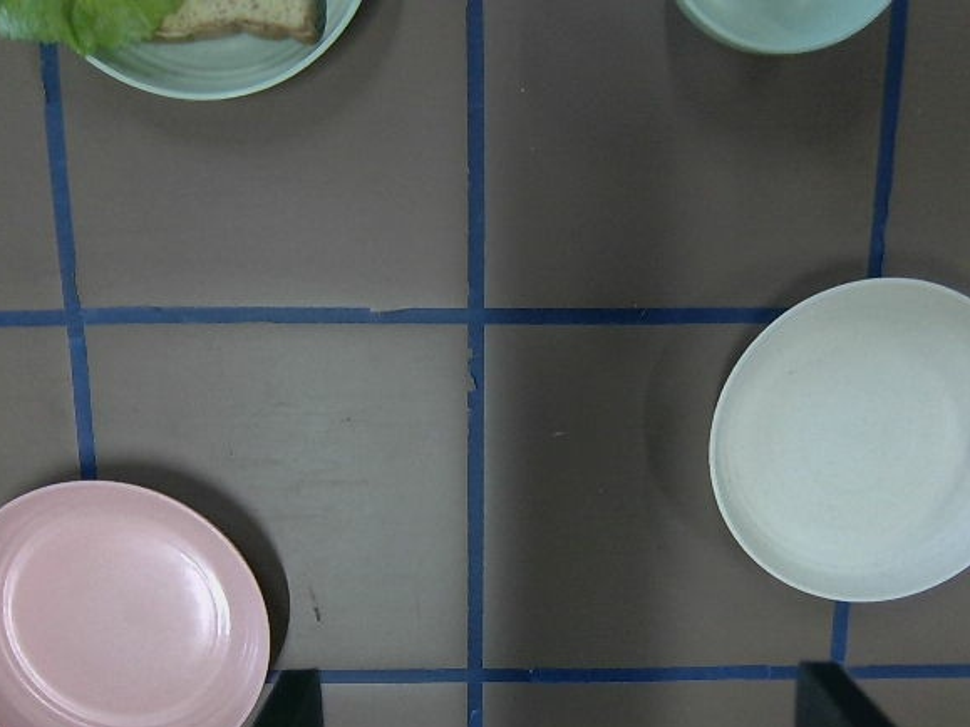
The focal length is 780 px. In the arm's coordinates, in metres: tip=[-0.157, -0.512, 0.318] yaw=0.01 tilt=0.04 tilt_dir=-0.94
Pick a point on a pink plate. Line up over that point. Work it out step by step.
Pink plate: pixel (111, 627)
Going straight down, the gripper lands at: (505, 421)
Gap right in the picture ≈ -0.259 m
Gap up in the picture ≈ -0.132 m
Picture right, in the arm's axes = (cos(yaw), sin(yaw)) = (cos(0.01), sin(0.01)) = (1.000, 0.010)
Picture up, in the arm's axes = (-sin(yaw), cos(yaw)) = (-0.010, 1.000)
Move = gap right × picture right + gap up × picture up = -0.259 × (1.000, 0.010) + (-0.132) × (-0.010, 1.000) = (-0.258, -0.135) m
New position = tip + move = (-0.157, -0.512) + (-0.258, -0.135) = (-0.415, -0.647) m
Length of the move = √((-0.258)² + (-0.135)²) = 0.291 m
Lined up before the move (within 0.02 m)? 0.291 ≥ 0.02, so no
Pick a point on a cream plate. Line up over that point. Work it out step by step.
Cream plate: pixel (866, 443)
Going straight down, the gripper lands at: (505, 421)
Gap right in the picture ≈ 0.226 m
Gap up in the picture ≈ -0.018 m
Picture right, in the arm's axes = (cos(yaw), sin(yaw)) = (cos(0.01), sin(0.01)) = (1.000, 0.010)
Picture up, in the arm's axes = (-sin(yaw), cos(yaw)) = (-0.010, 1.000)
Move = gap right × picture right + gap up × picture up = 0.226 × (1.000, 0.010) + (-0.018) × (-0.010, 1.000) = (0.226, -0.016) m
New position = tip + move = (-0.157, -0.512) + (0.226, -0.016) = (0.069, -0.528) m
Length of the move = √(0.226² + (-0.016)²) = 0.227 m
Lined up before the move (within 0.02 m)? 0.227 ≥ 0.02, so no
